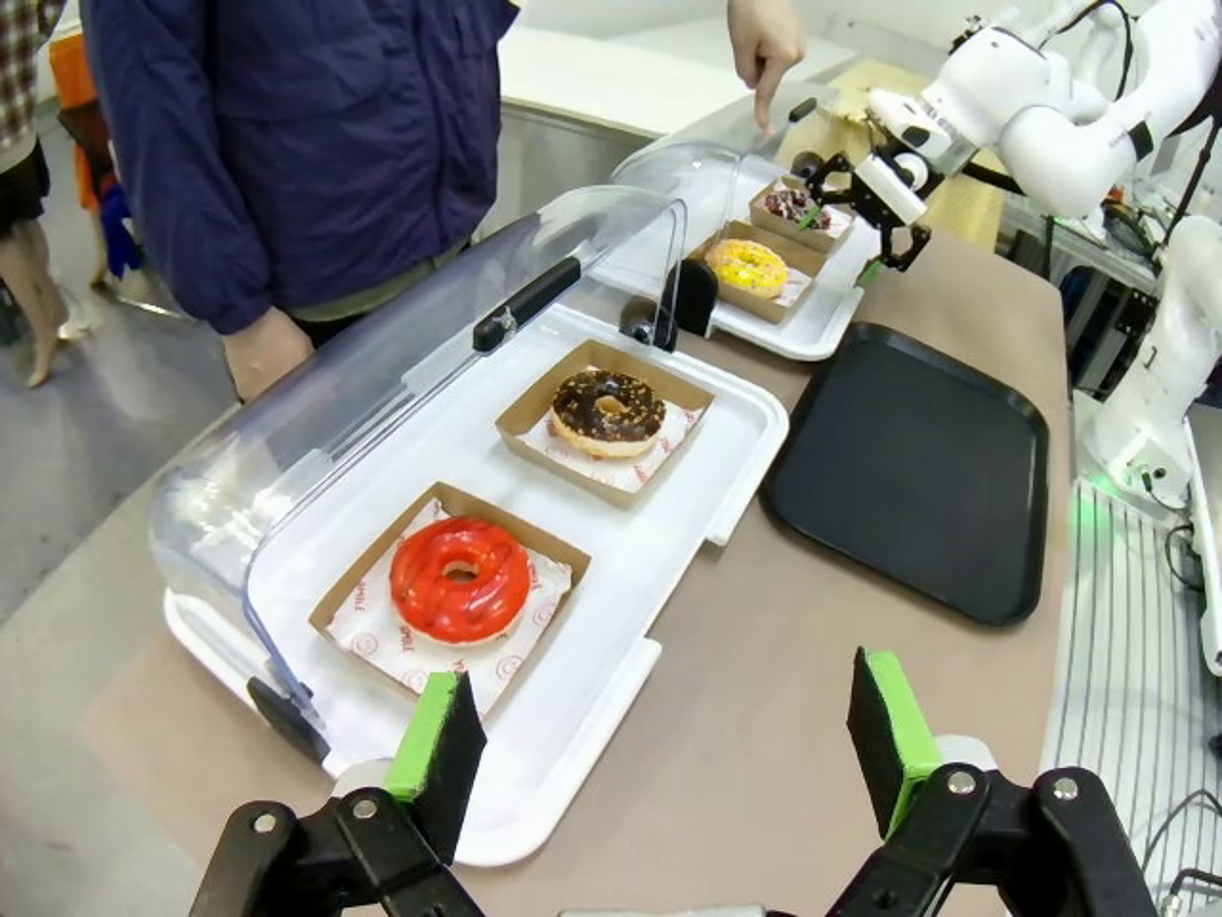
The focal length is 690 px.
(1) Reading the photo as a north-up map, which of the red-iced donut seen at (461, 574) or the chocolate-iced donut seen at (604, 411) would you reach first when walking in from its southern edge?
Solution: the red-iced donut
(2) If x were measured leftward from the right edge, which of the black tray seen at (909, 469) and the image centre would have the higher x, the centre or the object?
Solution: the centre
(3) Would the red-iced donut seen at (461, 574) have a bigger row number than the chocolate-iced donut seen at (604, 411) in an image array where row 0 is the top?
Solution: yes
